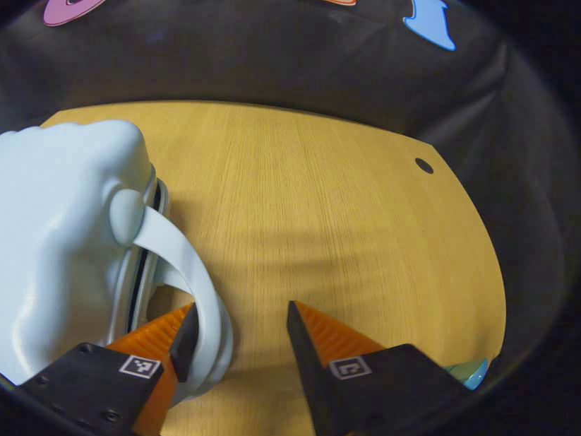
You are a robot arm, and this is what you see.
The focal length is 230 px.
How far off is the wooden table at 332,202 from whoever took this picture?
30.8 centimetres

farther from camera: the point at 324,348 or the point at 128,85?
The point at 128,85

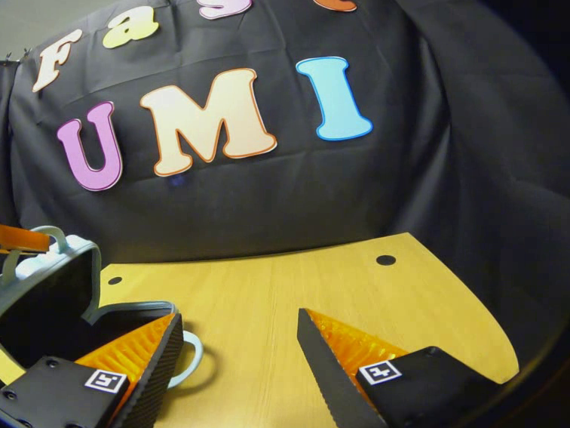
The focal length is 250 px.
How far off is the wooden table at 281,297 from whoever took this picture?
54.6 centimetres

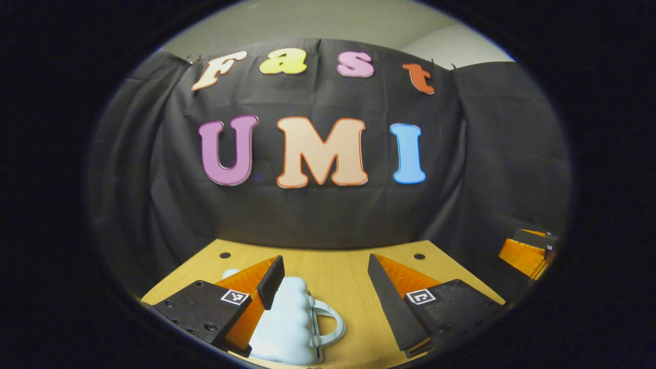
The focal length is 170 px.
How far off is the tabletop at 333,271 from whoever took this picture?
51.2 centimetres

